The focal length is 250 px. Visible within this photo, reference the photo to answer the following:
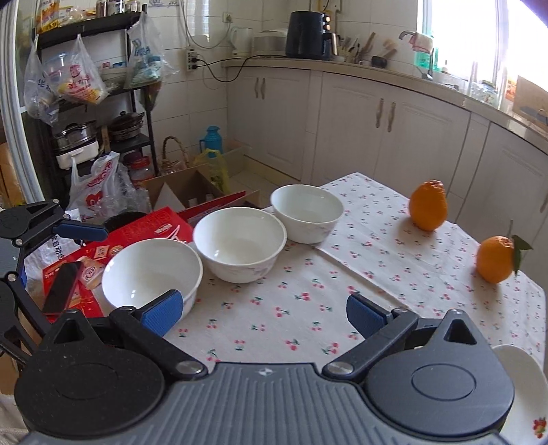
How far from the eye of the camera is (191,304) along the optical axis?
0.828 feet

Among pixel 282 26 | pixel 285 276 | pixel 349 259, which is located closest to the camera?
pixel 285 276

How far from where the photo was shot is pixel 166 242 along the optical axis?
286 millimetres

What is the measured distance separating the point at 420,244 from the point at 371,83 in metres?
0.909

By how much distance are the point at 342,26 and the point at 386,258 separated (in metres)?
1.721

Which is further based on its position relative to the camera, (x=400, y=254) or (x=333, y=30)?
(x=333, y=30)

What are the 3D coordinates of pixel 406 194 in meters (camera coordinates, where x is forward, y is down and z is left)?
(1.047, -0.188, -0.652)

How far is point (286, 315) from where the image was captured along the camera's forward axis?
280 millimetres

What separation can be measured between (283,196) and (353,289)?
0.583ft

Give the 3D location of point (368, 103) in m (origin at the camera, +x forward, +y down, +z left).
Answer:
(0.993, -0.607, -0.471)

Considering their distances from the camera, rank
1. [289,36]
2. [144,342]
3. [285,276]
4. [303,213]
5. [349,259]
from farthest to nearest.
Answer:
1. [289,36]
2. [303,213]
3. [349,259]
4. [285,276]
5. [144,342]

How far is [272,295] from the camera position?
0.302 metres

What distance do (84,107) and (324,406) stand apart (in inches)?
67.92

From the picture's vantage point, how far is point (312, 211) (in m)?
0.409

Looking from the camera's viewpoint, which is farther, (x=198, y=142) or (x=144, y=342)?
(x=198, y=142)

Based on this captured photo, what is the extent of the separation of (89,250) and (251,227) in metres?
0.485

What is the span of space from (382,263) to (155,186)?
0.979 metres

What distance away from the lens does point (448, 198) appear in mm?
882

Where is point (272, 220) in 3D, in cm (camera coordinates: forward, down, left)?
(33.3, -1.9, -0.8)

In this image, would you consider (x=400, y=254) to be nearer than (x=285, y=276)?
No

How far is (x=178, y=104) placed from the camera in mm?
1517

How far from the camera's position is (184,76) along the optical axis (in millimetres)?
1424

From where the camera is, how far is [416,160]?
93.6 centimetres
